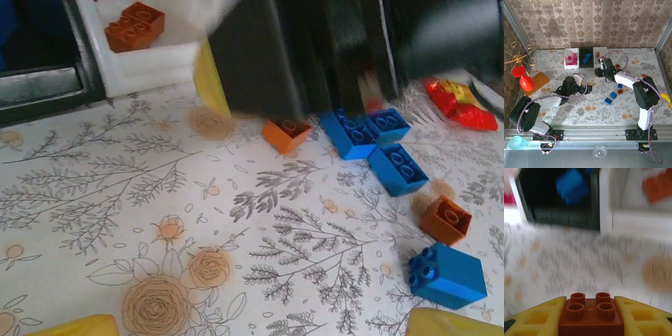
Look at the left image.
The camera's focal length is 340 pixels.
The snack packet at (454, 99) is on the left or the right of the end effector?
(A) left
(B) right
B
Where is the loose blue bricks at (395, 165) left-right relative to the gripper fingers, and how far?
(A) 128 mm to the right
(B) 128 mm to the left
A
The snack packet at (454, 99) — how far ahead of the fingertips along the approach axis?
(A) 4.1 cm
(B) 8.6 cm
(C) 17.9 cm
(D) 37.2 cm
D
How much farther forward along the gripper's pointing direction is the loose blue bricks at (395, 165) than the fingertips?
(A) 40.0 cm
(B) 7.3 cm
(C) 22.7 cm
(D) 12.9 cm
C
